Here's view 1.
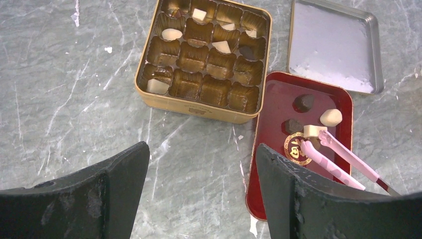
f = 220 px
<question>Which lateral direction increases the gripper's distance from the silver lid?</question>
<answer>Left</answer>
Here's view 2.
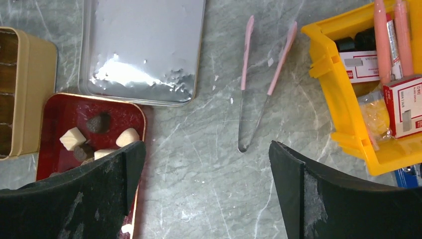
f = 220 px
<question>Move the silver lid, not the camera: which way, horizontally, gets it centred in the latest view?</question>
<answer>Right</answer>
